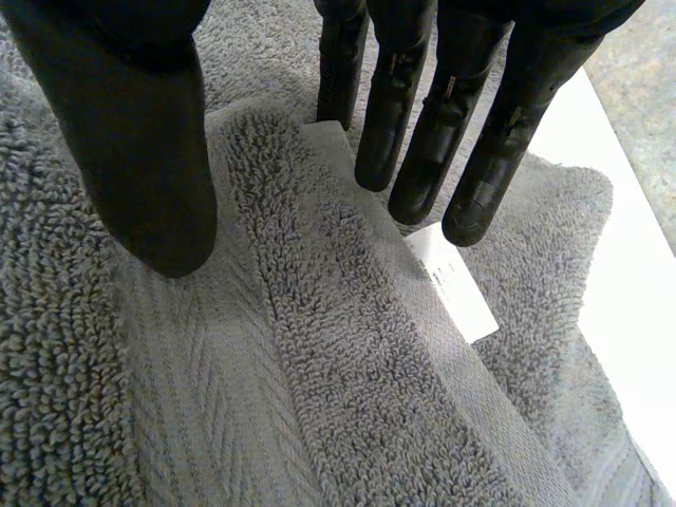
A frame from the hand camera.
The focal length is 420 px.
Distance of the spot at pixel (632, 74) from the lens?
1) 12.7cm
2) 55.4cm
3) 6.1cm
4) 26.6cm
2)
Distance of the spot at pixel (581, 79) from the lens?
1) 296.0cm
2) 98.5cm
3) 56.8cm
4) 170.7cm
3)
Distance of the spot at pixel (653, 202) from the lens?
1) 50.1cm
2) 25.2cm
1)
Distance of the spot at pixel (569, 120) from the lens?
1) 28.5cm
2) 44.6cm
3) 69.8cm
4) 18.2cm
2)
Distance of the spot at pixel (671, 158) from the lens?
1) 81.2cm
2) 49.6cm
2)
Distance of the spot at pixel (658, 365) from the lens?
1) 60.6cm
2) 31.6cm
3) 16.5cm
2)
